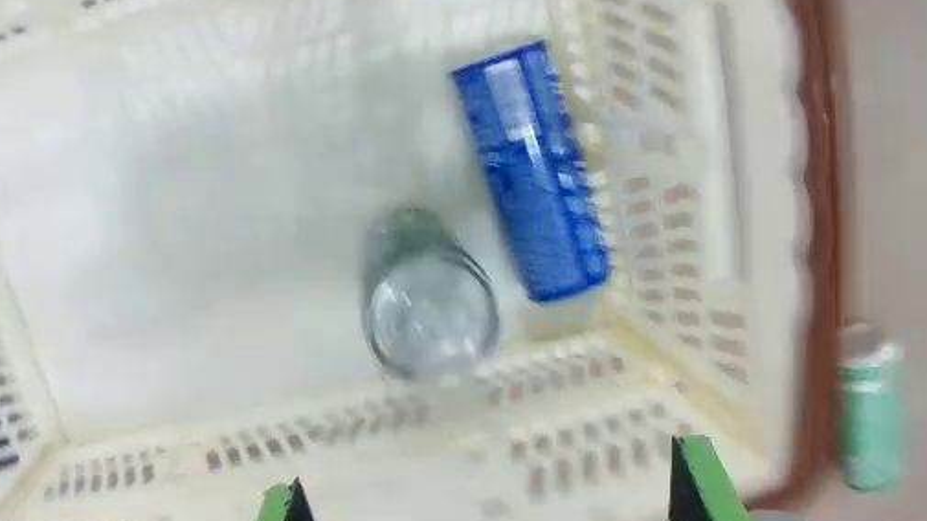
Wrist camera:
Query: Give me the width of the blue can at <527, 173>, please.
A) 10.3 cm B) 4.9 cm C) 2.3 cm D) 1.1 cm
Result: B
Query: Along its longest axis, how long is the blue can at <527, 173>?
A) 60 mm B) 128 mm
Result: B
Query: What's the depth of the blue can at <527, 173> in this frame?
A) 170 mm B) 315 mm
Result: B
